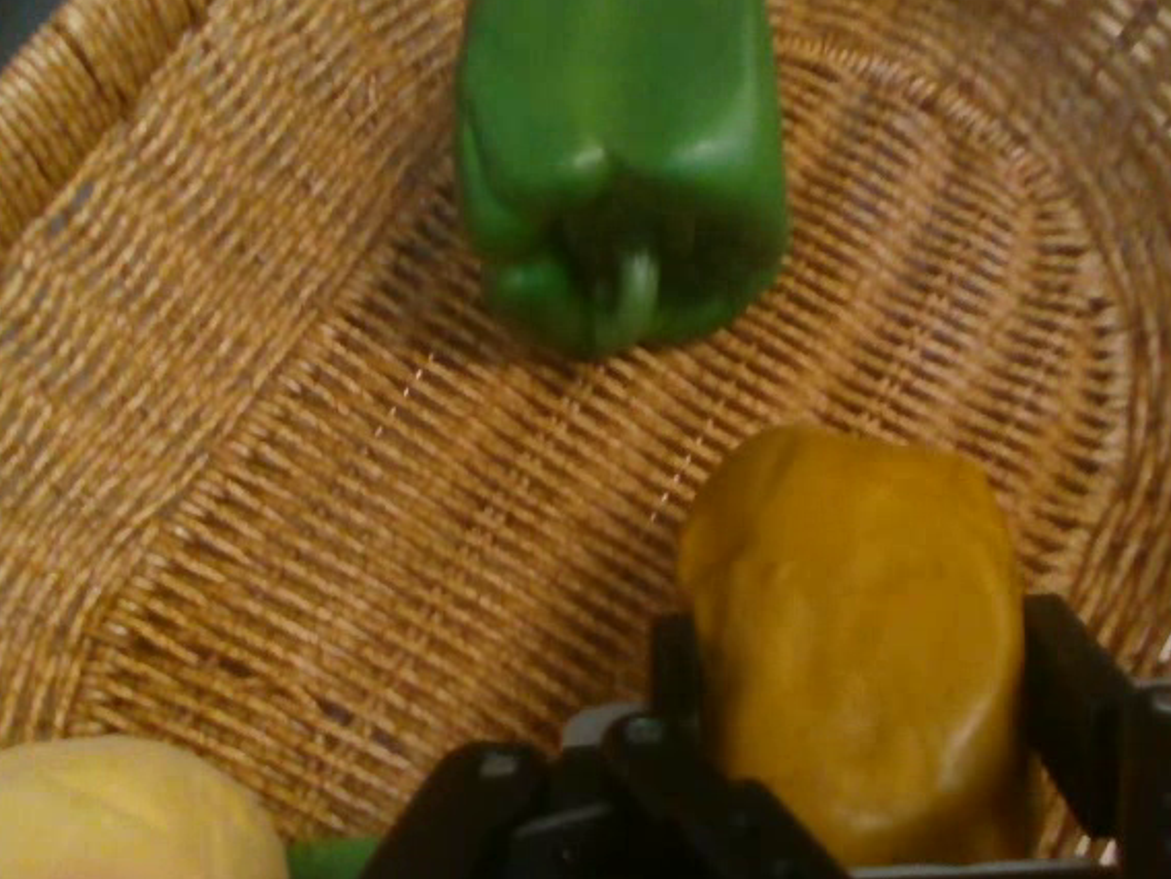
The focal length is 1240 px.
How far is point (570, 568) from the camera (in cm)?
26.0
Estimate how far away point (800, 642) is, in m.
0.159
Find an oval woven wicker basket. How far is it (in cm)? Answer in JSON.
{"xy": [310, 533], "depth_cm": 26.2}
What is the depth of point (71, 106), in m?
0.236
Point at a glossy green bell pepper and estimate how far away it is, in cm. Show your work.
Position in the image: (621, 164)
Opposite edges: (456, 161), (782, 161)
Apparent size = 782 - 456 = 326 px
Real size: about 6.1 cm
Depth = focal length * real size / apparent size = 1240 * 6.1 / 326 = 23.2 cm
